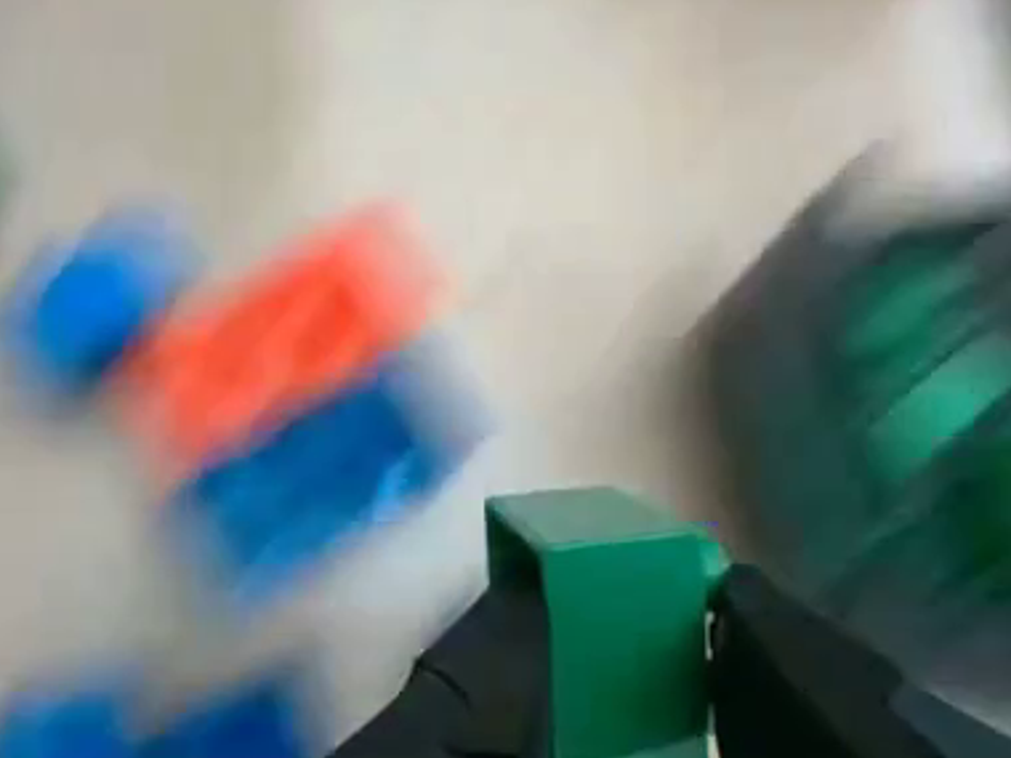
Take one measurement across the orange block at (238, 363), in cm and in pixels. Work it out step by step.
Actual span: about 9.2 cm
Opposite edges: (132, 426), (423, 255)
Apparent span = sqrt((423 - 132)^2 + (426 - 255)^2) = 338 px
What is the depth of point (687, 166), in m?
0.292
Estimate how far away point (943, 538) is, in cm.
22.3
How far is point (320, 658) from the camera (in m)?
0.217
